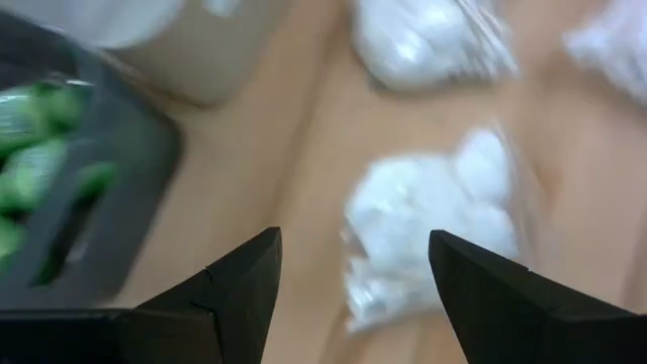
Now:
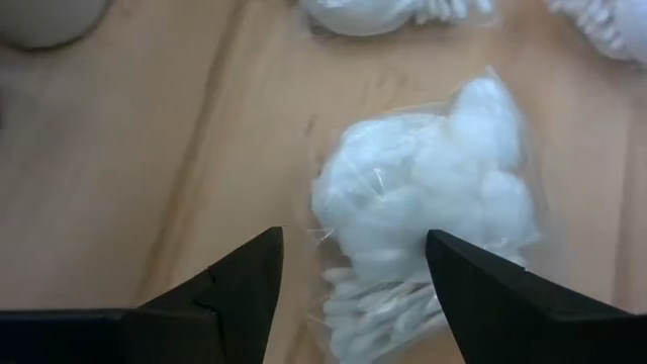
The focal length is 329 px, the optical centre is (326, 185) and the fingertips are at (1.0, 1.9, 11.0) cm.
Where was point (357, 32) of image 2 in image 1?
[407, 89]
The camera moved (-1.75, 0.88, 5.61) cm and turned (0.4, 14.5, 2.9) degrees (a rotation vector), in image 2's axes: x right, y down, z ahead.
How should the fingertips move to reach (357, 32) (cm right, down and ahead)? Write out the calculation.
In image 1: (407, 89)
Lens distortion: small
Without the rotation = (407, 89) rotated by (-0.4, -14.5, -2.9) degrees = (317, 92)
Parallax in y = 92 - 32 = 60 px
Pixels from centre = 92 - 185 = -93 px
Depth = (focal length * move down - pixels from centre * move ahead) / parallax = (329 * 0.88 - (-93) * 5.61) / 60 = (289.52 - (-521.73)) / 60 = 811.25 / 60 = 13.5 cm
Right of the camera = (x - centre x) * depth / focal length = (357 - 326) * 13.5 / 329 = 1.3 cm
Down from the camera = (y - centre y) * depth / focal length = (32 - 185) * 13.5 / 329 = -6.3 cm
From the fingertips = (right, down, depth) - fingertips = (1.3, -6.3, 13.5) - (1.0, 1.9, 11.0) = (0.3, -8.2, 2.5) cm
Between the fingers? no
